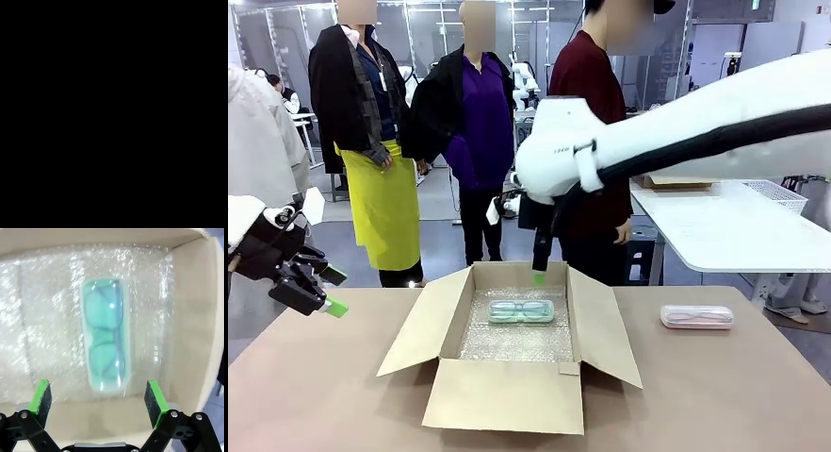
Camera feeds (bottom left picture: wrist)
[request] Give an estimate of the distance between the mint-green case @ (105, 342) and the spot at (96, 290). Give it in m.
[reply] 0.068
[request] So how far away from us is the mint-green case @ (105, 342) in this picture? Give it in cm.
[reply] 22.0
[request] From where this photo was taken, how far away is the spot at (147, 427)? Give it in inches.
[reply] 8.5
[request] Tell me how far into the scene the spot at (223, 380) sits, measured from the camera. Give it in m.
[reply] 0.655
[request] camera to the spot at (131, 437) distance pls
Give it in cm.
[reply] 20.0
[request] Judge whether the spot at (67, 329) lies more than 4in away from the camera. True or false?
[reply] True.
